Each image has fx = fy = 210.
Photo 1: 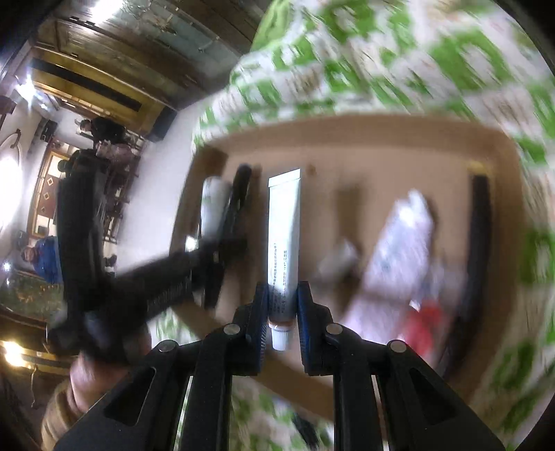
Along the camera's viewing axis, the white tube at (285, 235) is 112 millimetres out.
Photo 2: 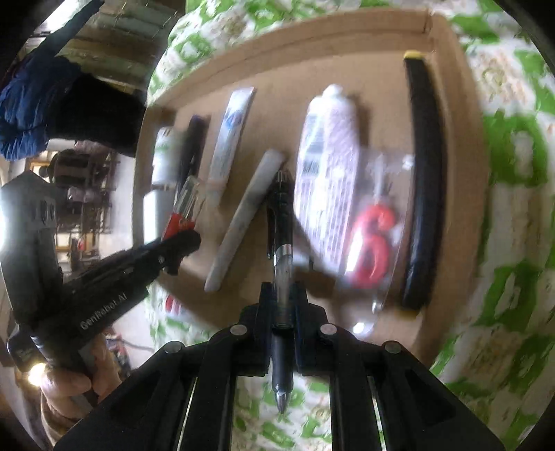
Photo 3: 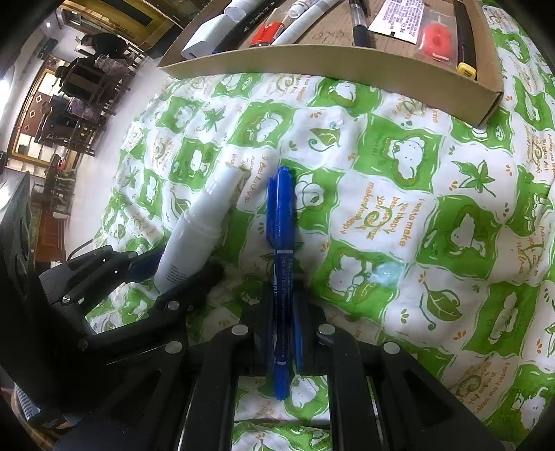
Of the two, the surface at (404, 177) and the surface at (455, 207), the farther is the surface at (404, 177).
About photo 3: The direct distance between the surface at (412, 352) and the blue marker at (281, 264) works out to 82 millimetres.
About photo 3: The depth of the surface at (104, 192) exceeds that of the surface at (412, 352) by 1419 millimetres.
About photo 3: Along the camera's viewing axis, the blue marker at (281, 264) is 110 millimetres out.
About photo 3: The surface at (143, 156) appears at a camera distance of 176 millimetres.
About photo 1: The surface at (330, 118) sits 144 millimetres from the camera.
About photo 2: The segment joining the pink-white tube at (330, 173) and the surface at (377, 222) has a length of 30 millimetres.
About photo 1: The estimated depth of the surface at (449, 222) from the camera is 105 millimetres.
